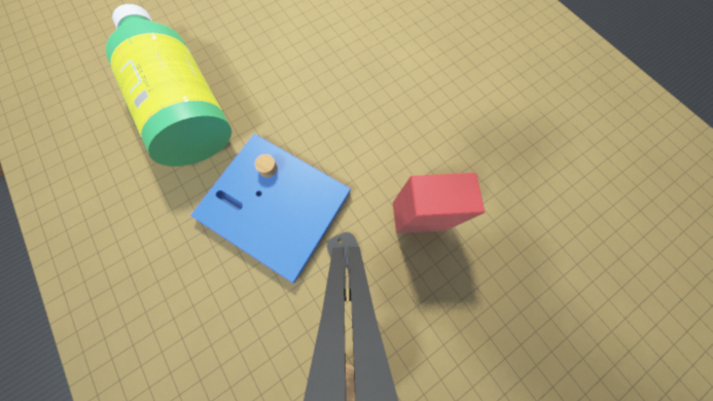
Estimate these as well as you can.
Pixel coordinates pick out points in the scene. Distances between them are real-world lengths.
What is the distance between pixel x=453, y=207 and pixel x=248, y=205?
0.154 m
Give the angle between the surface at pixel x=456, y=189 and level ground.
0 degrees
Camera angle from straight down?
15 degrees
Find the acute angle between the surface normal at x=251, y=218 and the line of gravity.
0 degrees
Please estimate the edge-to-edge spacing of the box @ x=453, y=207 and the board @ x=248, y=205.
0.037 m
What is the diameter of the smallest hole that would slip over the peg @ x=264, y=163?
0.016 m
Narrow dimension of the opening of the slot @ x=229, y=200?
0.007 m
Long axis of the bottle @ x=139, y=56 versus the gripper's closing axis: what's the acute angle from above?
60 degrees
